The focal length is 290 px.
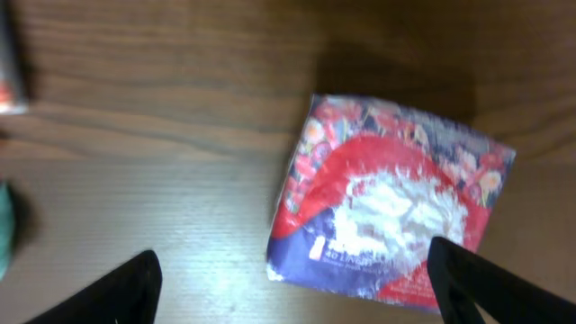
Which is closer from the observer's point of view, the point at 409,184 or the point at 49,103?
the point at 409,184

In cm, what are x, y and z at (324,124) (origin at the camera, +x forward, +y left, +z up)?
(16.0, -2.1, 2.0)

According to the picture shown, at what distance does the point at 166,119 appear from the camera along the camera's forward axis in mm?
204

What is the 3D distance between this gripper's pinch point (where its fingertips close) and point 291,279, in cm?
9.2

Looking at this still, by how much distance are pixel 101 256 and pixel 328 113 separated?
204 millimetres

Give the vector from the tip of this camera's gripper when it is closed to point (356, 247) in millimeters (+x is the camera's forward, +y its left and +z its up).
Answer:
(77, -42, -16)

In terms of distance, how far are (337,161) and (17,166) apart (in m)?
0.219

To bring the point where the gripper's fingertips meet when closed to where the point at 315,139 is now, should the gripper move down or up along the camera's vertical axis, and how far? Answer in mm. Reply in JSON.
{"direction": "up", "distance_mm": 47}

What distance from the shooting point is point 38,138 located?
0.199 m

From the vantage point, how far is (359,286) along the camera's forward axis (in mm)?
183

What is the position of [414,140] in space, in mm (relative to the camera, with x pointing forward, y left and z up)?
(163, -72, 11)

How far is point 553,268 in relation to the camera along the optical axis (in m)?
0.263

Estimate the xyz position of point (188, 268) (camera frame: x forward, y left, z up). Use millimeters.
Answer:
(232, 77, -86)

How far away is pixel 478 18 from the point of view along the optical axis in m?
0.206

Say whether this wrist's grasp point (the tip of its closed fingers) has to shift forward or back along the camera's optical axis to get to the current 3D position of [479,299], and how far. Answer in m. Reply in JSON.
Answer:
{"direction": "back", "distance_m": 0.025}

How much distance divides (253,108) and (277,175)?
0.171 ft

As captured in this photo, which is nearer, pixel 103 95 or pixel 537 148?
pixel 103 95

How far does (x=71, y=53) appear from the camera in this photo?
0.189m

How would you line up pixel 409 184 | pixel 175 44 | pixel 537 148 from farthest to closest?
pixel 537 148
pixel 175 44
pixel 409 184

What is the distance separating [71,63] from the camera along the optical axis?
0.190 m

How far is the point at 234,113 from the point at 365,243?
0.122 metres

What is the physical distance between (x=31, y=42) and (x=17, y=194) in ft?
0.348

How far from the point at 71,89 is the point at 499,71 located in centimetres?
30.5

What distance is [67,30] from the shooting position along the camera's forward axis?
7.29 inches

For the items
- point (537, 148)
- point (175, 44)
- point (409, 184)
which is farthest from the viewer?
point (537, 148)

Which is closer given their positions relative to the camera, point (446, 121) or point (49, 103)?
point (446, 121)

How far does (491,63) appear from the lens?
0.214m
